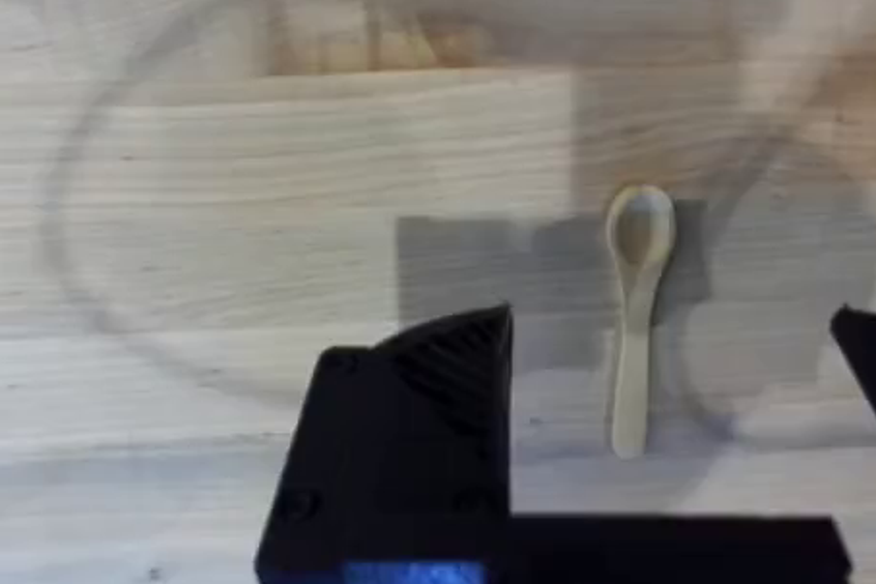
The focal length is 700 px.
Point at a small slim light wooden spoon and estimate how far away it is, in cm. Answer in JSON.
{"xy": [641, 211], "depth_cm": 26.1}
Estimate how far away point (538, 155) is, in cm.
25.5
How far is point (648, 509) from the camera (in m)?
0.300
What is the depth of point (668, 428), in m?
0.290
